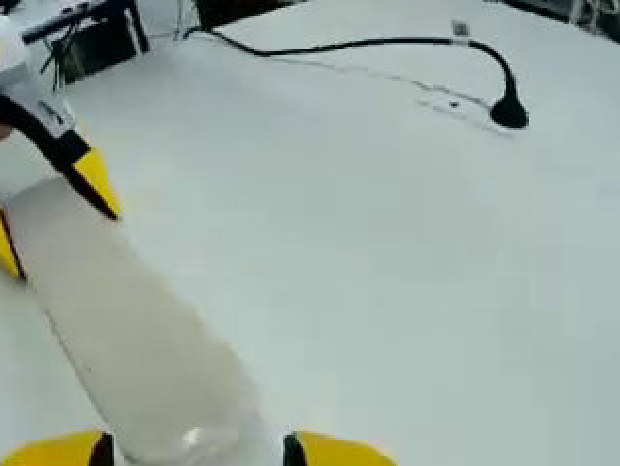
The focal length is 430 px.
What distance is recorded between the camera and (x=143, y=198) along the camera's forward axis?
0.964 ft

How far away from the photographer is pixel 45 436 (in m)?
0.152

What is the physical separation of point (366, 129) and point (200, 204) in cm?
15.8

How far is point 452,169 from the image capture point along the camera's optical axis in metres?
0.302

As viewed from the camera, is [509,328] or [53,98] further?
[53,98]

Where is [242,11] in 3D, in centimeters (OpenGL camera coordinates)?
(-30.3, 120.0, -208.4)

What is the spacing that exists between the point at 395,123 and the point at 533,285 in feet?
0.636

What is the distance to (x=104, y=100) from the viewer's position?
46.8cm

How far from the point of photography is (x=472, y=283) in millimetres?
221

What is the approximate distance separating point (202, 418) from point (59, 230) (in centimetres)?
16.2

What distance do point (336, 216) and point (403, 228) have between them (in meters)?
0.043

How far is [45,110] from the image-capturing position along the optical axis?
9.93 inches

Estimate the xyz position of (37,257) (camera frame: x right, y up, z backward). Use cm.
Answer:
(-15.6, -1.4, -21.1)

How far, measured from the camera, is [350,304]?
0.215 m

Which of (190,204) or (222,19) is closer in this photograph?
(190,204)

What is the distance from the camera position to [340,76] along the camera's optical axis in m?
0.453

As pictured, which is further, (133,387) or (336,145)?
(336,145)
